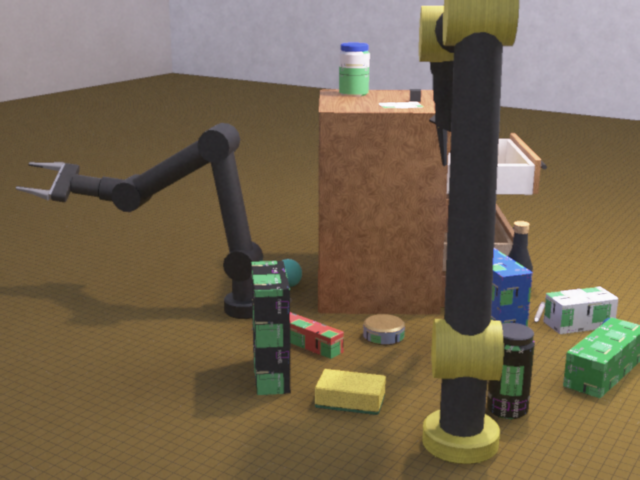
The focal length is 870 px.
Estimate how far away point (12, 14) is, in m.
4.458
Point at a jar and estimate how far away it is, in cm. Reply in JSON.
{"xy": [515, 374], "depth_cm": 145.8}
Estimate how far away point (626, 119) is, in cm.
410.4
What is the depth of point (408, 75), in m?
4.667
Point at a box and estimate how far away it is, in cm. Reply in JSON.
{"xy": [579, 309], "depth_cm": 181.5}
